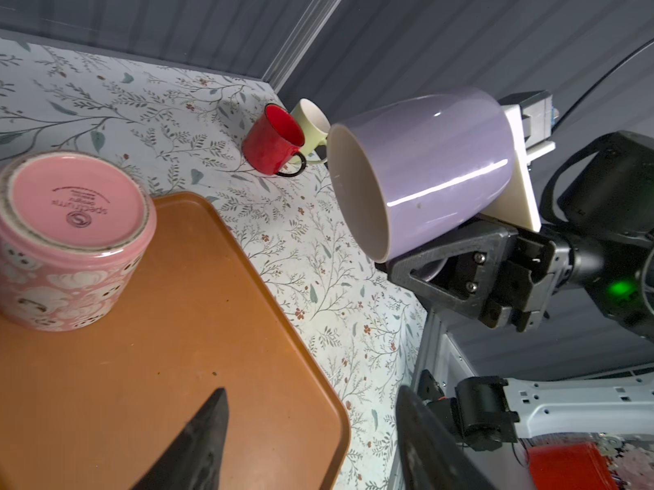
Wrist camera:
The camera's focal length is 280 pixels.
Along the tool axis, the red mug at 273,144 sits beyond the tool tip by 17.0 inches.
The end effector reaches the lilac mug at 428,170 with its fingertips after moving 2.4 inches right, 2.2 inches up and 3.1 inches forward.
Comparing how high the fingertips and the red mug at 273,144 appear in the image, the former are lower.
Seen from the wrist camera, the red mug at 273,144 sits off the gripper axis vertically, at 0.8 inches up.
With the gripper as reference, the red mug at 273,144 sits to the left.
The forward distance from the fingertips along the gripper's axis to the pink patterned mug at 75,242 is 3.5 inches.
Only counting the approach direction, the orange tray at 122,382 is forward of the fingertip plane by 4.1 inches.
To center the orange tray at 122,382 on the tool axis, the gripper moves 6.4 inches left and 4.7 inches down.
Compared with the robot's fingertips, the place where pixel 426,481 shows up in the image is lower.
